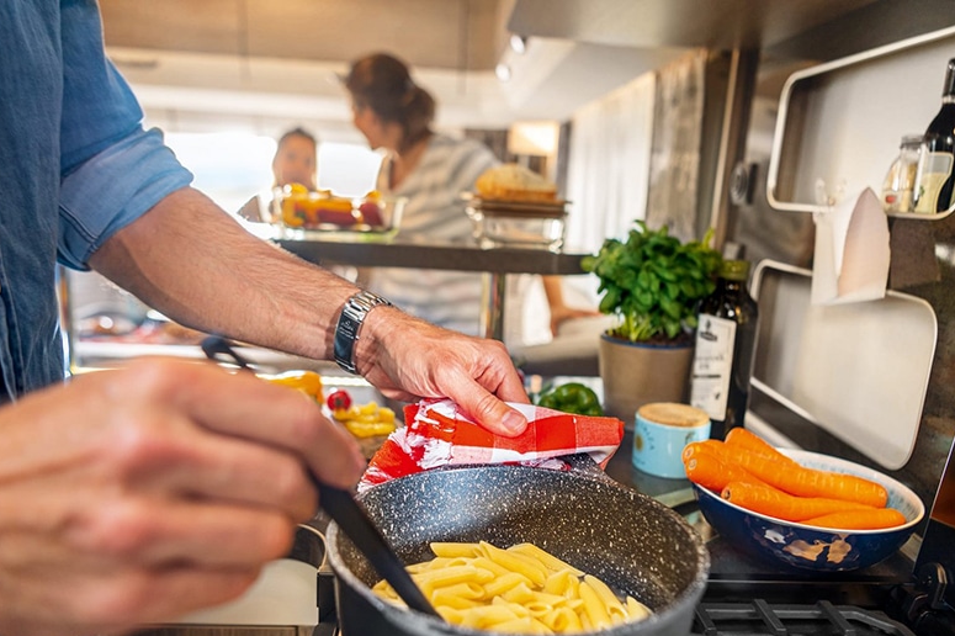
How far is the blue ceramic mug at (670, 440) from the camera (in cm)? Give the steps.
Edge pixels: (632, 437), (709, 436)
Physical size ≈ 9.7 cm
Size in pixels = √((709 - 632)² + (437 - 436)²) = 77 px
Focal length ≈ 730 px
Depth = focal length · physical size / size in pixels = 730 · 9.7 / 77 = 92.0 cm
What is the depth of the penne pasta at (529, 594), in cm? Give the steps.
Edge pixels: (425, 596), (645, 605)
Physical size ≈ 14.1 cm
Size in pixels = √((645 - 425)² + (605 - 596)²) = 220 px
Depth = focal length · physical size / size in pixels = 730 · 14.1 / 220 = 46.8 cm
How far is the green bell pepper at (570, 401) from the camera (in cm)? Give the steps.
Edge pixels: (539, 396), (602, 406)
Physical size ≈ 9.1 cm
Size in pixels = √((602 - 539)² + (406 - 396)²) = 64 px
Depth = focal length · physical size / size in pixels = 730 · 9.1 / 64 = 103.8 cm
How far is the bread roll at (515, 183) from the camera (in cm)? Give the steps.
Edge pixels: (474, 184), (556, 186)
Physical size ≈ 15.1 cm
Size in pixels = √((556 - 474)² + (186 - 184)²) = 82 px
Depth = focal length · physical size / size in pixels = 730 · 15.1 / 82 = 134.4 cm
